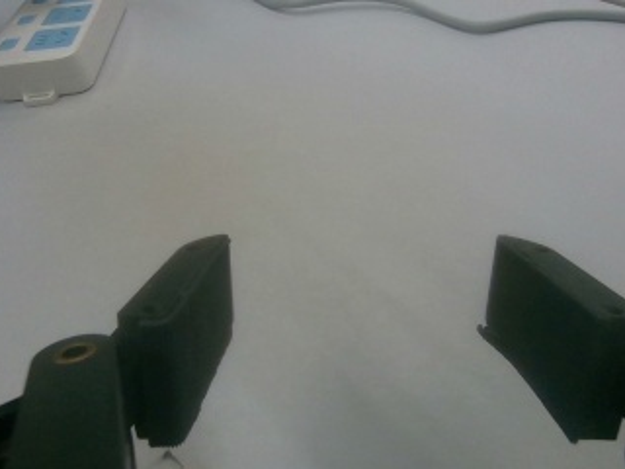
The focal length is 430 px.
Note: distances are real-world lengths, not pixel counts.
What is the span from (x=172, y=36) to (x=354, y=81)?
0.170 meters

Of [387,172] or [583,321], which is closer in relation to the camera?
[583,321]

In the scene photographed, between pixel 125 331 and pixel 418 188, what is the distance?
7.34 inches

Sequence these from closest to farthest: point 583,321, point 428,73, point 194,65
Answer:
1. point 583,321
2. point 428,73
3. point 194,65

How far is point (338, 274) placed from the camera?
19.6 cm

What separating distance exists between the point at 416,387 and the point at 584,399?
9.5 centimetres

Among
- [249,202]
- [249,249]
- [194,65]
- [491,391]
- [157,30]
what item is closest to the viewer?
[491,391]

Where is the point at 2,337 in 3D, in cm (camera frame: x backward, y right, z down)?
(-18.8, -13.5, 4.5)

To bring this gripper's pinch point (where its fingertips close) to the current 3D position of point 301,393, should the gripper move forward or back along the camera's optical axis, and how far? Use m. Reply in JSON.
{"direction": "forward", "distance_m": 0.051}

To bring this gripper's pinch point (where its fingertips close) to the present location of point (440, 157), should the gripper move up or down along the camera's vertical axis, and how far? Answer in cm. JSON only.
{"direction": "up", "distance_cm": 5.1}

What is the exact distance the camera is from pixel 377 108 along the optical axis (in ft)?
0.906

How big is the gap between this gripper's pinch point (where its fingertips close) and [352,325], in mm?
75

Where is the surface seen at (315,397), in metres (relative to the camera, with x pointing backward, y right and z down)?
(-0.161, 0.001, 0.062)

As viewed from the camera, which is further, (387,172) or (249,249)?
(387,172)

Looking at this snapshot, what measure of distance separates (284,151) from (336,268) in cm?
9.1

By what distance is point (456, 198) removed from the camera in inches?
8.74

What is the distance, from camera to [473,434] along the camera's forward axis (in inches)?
5.87

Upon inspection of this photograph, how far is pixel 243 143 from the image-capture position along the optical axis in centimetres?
26.2

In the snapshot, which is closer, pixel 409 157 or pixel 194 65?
pixel 409 157

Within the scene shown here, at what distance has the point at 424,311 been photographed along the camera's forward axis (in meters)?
0.181

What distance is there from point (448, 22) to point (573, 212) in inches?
8.27

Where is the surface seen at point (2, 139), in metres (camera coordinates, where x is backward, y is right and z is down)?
(-0.282, -0.203, -0.062)

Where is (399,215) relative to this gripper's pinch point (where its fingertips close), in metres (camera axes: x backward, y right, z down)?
(-0.105, 0.033, -0.016)

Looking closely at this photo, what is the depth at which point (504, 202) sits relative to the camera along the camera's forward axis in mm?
218

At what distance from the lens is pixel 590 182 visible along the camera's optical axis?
0.222m

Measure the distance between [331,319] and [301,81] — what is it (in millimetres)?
190

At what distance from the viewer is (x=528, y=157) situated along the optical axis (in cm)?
23.8
